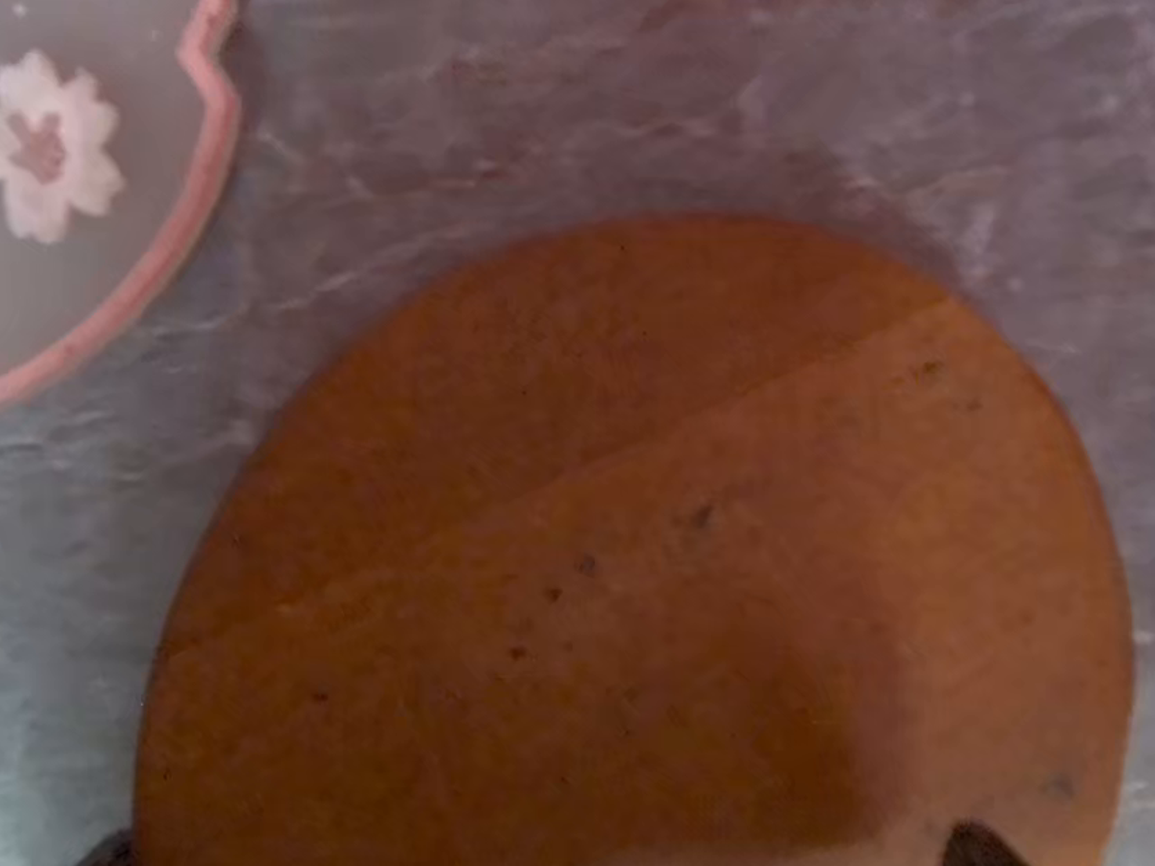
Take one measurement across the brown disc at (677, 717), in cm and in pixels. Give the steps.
Actual span ≈ 10.7 cm
Edge pixels: (145, 717), (1128, 717)
Span in the image = 1128 − 145 = 983 px
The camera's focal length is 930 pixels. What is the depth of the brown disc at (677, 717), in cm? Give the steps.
Distance = focal length × actual span ÷ span in the image = 930 × 10.7 ÷ 983 = 10.1 cm
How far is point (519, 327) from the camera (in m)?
0.090
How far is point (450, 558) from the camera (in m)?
0.090
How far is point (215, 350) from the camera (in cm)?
9.4
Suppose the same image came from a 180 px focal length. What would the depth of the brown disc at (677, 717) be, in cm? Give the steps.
Distance = focal length × actual span ÷ span in the image = 180 × 10.7 ÷ 983 = 2.0 cm
